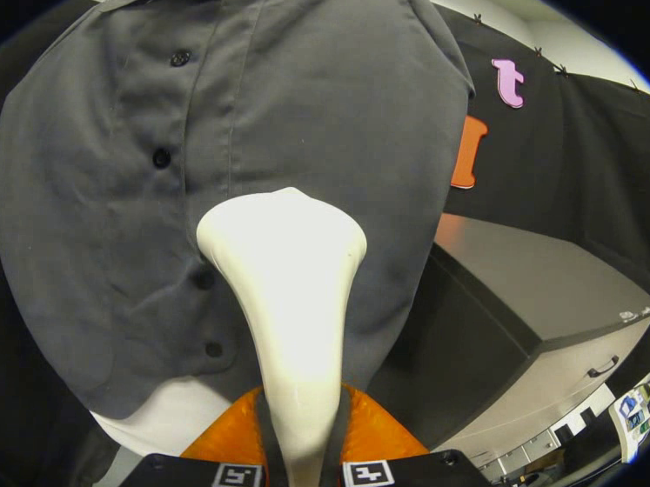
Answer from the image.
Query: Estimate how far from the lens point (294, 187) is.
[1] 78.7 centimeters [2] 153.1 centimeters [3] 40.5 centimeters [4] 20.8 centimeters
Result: [4]
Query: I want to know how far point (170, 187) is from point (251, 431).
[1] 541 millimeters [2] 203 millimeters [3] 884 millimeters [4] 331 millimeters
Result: [2]
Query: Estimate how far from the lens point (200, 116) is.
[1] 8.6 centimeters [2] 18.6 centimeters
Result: [2]
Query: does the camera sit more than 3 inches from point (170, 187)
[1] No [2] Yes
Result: [2]
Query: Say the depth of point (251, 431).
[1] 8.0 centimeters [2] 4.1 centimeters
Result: [1]
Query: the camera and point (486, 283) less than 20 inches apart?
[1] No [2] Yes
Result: [2]
